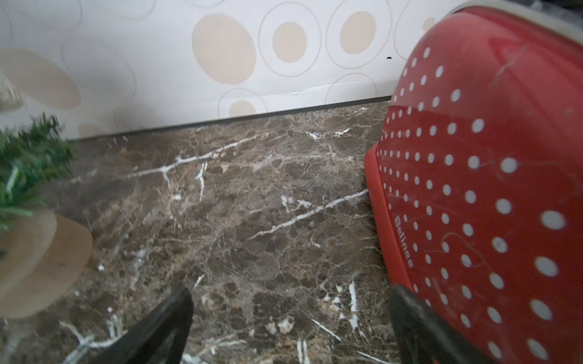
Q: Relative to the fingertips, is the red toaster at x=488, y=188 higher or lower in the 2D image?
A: higher
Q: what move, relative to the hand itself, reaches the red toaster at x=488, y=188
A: 9.4 cm right, 4.1 cm up and 2.3 cm forward
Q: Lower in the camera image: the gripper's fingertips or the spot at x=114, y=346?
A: the spot at x=114, y=346
